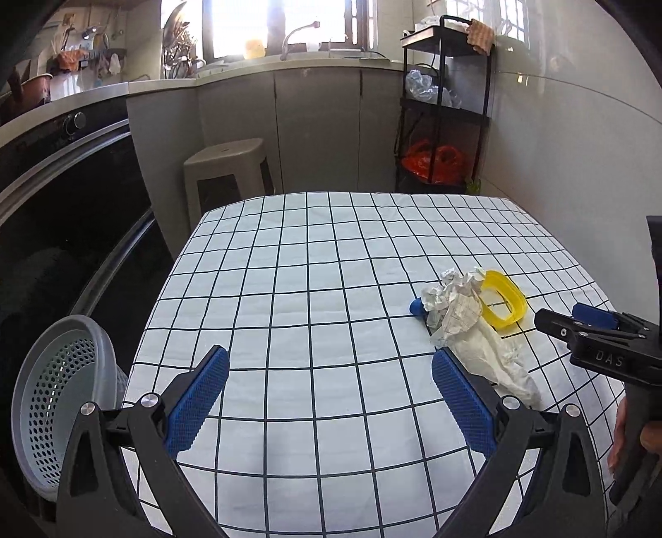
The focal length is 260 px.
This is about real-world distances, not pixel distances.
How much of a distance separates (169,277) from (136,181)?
1.573 ft

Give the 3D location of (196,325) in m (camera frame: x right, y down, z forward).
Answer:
(-0.145, 0.052, 0.241)

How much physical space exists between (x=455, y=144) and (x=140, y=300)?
48.01 inches

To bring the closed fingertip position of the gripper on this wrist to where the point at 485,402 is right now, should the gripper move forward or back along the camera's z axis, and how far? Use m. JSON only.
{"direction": "back", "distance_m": 0.065}

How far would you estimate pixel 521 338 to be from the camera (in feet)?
0.704

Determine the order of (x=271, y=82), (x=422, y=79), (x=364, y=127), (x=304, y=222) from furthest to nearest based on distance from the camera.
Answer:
(x=364, y=127) > (x=271, y=82) > (x=422, y=79) > (x=304, y=222)

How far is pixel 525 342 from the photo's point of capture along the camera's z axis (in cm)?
20.9

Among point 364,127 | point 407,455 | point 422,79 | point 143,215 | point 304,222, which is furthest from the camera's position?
point 364,127

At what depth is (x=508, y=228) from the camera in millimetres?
386

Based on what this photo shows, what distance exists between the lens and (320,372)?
0.674ft

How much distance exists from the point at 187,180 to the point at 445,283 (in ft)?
2.865

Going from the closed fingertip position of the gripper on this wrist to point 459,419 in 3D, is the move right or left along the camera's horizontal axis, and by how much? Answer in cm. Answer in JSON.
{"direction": "right", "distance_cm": 4.9}

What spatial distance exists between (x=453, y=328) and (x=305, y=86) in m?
1.055

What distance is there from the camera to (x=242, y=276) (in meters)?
0.298

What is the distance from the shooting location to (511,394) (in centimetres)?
16.9

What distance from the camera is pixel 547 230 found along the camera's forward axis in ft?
1.543

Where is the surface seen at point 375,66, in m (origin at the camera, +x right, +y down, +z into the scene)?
(0.177, -0.852, 0.752)

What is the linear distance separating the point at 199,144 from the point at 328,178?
2.011ft

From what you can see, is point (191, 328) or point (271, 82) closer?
point (191, 328)

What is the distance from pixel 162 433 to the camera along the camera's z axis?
52mm

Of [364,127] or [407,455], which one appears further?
[364,127]

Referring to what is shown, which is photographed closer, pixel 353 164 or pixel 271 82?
pixel 271 82

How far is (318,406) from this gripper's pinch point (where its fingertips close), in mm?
86

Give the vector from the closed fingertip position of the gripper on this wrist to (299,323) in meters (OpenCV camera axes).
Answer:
(-0.031, 0.011, 0.115)

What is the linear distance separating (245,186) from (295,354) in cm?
71.9

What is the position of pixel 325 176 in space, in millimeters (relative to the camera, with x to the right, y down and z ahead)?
(-27, -460, 1097)

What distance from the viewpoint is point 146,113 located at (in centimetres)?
49.2
